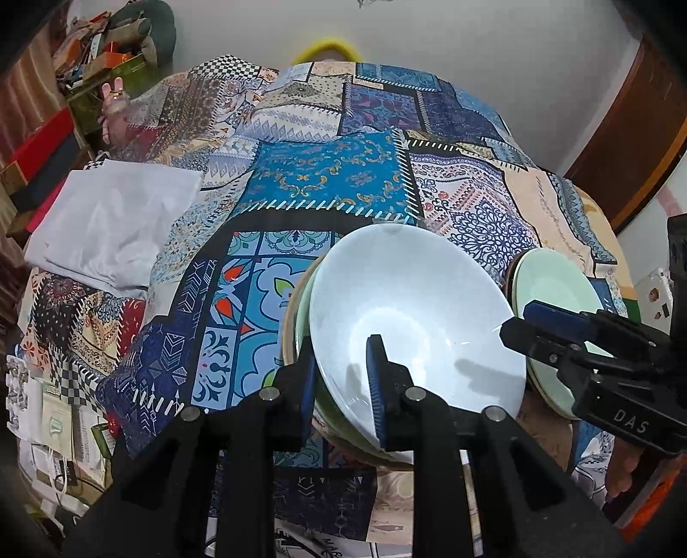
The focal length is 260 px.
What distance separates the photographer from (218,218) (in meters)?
0.290

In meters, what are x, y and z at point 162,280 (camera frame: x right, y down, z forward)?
(-0.182, 0.004, 0.219)

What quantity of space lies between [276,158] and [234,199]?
3.29 inches

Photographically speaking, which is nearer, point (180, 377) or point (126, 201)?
point (180, 377)

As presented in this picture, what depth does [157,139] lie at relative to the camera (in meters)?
0.510

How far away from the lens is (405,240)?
150mm

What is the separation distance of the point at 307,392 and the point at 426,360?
7.9 cm

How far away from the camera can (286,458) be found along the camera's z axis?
13.7 centimetres

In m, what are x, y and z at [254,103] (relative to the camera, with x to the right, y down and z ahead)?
(-0.241, -0.467, 0.568)

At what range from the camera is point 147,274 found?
345mm

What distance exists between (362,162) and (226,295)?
0.222 metres

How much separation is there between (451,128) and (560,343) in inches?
23.65

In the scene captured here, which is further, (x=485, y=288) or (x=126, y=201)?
(x=126, y=201)

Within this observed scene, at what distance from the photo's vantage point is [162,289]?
20.4 cm

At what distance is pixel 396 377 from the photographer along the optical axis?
0.284 feet

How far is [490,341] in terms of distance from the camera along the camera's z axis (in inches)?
5.40

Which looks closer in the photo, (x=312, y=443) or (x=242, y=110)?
(x=312, y=443)

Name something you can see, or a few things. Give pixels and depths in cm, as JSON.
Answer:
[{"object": "patchwork cloth", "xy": [326, 180], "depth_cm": 27.1}, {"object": "pale blue bowl", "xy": [408, 309], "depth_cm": 14.6}]
